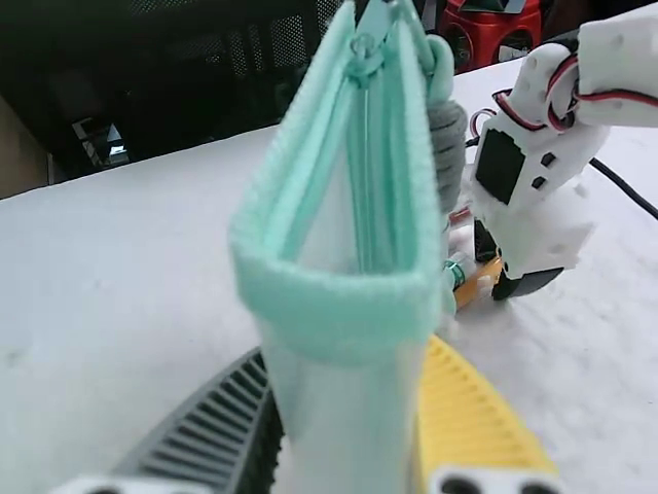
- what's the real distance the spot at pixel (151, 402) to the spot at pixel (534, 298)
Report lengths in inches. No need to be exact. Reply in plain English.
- The distance from the spot at pixel (151, 402) to the spot at pixel (534, 298) is 10in.
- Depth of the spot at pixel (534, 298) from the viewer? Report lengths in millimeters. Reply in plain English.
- From where the picture was taken, the spot at pixel (534, 298) is about 315mm away.
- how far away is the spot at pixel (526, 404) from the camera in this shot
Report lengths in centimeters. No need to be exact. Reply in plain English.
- Looking through the camera, the spot at pixel (526, 404) is about 26cm away.
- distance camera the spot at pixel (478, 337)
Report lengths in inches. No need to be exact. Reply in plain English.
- The distance between the lens and the spot at pixel (478, 337) is 12in.
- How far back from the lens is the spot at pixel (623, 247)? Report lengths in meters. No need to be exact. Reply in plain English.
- The spot at pixel (623, 247) has a depth from the camera of 0.34m.
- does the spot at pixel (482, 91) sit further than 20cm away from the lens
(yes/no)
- yes
